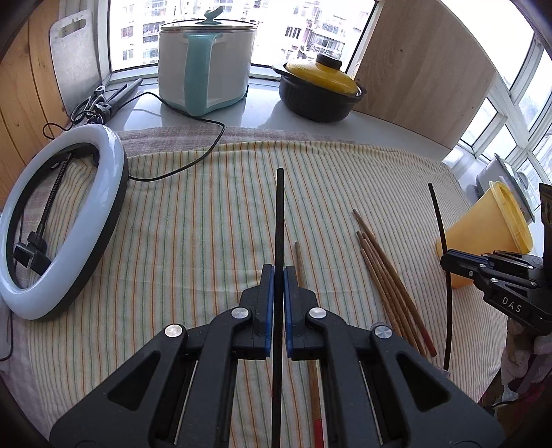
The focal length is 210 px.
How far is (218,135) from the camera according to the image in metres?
0.274

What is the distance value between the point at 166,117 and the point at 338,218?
0.983ft

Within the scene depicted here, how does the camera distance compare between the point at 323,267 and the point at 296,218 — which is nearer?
the point at 323,267

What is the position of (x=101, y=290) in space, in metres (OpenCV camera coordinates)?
(-0.156, 0.065, 0.134)

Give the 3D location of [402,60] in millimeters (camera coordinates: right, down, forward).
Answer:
(298, -375, 333)

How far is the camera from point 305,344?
0.069m

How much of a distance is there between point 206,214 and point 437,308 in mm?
309

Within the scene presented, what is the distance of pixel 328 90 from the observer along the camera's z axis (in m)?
0.292

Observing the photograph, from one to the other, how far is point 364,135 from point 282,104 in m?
0.178

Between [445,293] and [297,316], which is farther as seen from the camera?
[445,293]

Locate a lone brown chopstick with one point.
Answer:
(299,261)

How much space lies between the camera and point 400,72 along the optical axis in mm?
363

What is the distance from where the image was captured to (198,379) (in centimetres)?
4.5

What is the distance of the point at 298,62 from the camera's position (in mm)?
310

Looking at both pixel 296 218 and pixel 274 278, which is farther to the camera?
pixel 296 218

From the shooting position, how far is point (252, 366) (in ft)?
0.456

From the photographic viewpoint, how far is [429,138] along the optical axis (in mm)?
542

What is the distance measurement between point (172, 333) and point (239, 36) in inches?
13.44
